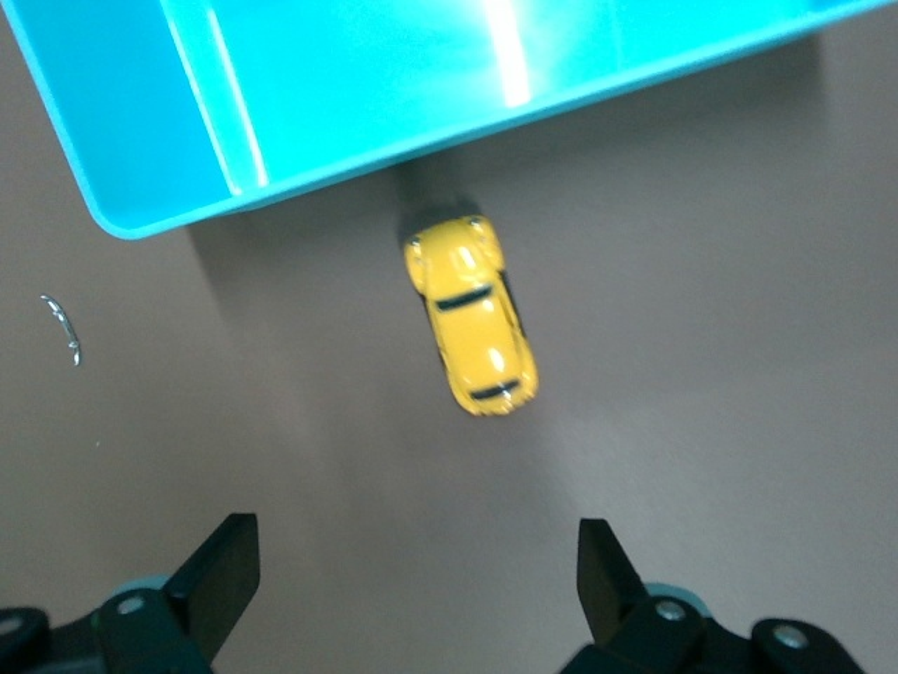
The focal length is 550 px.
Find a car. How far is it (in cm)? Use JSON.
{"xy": [473, 312], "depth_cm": 25.7}
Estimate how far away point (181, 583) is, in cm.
11.6
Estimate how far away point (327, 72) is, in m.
0.279
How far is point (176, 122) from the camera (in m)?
0.258
